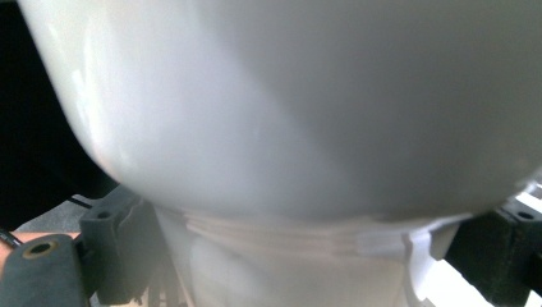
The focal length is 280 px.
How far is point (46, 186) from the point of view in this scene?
1.292 m

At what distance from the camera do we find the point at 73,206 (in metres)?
1.565

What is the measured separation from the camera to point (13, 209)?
121.4cm

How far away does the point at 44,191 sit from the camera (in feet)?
4.242

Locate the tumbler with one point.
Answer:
(301, 108)
